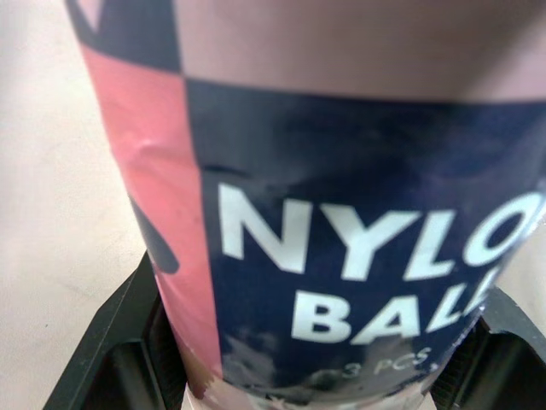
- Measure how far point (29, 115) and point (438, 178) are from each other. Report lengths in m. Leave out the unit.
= 0.143
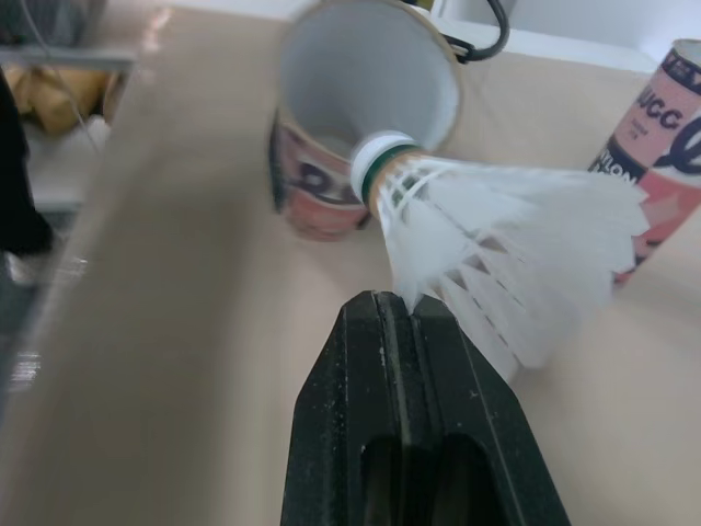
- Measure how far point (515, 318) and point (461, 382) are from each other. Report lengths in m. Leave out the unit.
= 0.061
